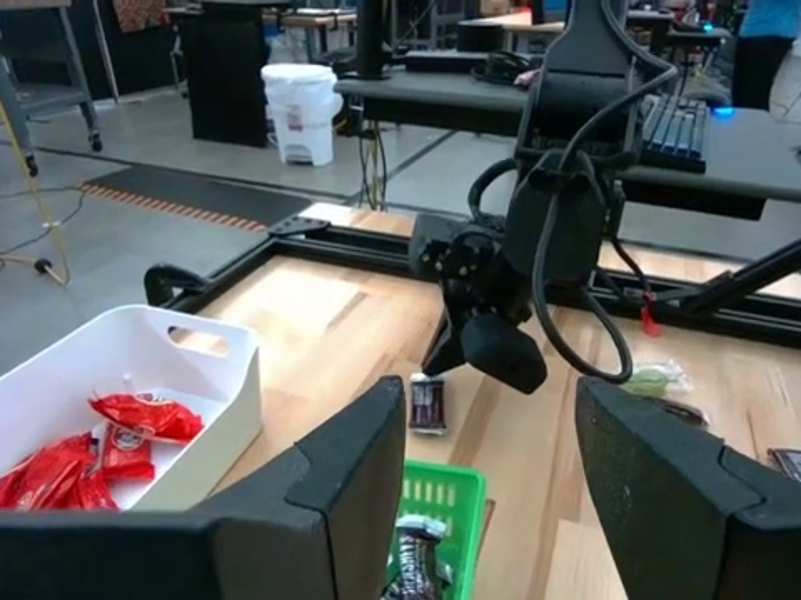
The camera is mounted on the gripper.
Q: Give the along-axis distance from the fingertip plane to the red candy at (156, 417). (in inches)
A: 9.8 inches
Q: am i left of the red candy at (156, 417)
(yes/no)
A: no
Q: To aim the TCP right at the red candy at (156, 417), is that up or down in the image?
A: down
